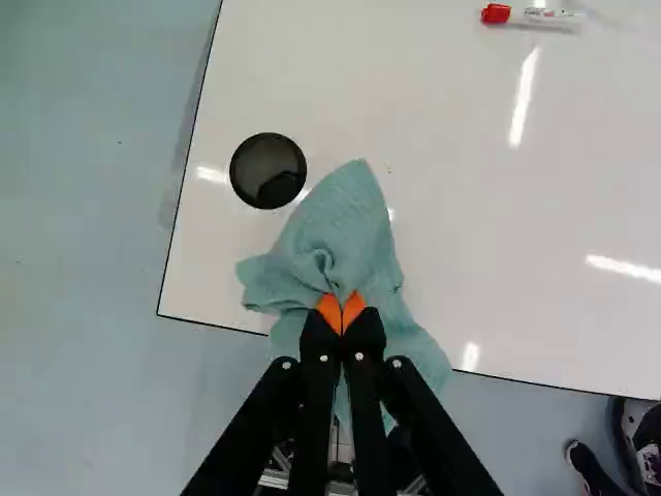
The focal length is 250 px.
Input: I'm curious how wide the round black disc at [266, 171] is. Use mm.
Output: 90 mm
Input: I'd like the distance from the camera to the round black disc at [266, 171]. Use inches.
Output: 11.4 in
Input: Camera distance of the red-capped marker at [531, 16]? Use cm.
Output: 27.4 cm
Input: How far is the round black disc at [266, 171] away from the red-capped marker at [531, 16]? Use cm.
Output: 35.6 cm
